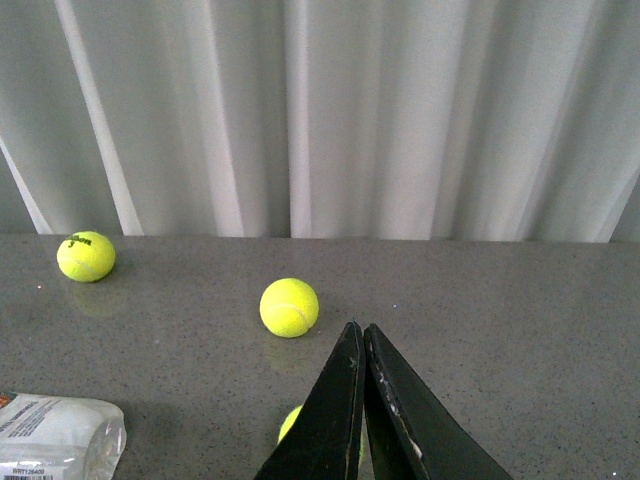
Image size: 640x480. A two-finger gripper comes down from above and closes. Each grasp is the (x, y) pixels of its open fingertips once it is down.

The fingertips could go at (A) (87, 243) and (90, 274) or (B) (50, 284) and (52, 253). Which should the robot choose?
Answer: A

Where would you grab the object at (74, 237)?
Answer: [[51, 264], [119, 246]]

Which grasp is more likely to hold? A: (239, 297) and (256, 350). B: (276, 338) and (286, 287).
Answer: B

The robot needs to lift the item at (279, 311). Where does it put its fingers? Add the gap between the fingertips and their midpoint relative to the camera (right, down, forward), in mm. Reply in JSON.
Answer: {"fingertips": [[252, 314], [327, 307]], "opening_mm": 86, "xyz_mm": [-35, 75, 457]}

